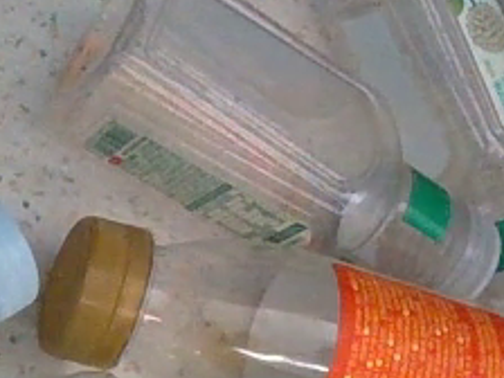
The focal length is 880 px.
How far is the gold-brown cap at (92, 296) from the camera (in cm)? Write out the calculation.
Physical size ≈ 3.9 cm
Opposite edges: (77, 360), (112, 220)
Size in the image = √((112 - 77)² + (360 - 220)²) = 144 px
Depth = focal length × physical size / size in the image = 880 × 3.9 / 144 = 23.8 cm
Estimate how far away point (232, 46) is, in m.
0.264
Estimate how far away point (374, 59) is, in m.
0.356
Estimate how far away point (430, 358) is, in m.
0.266
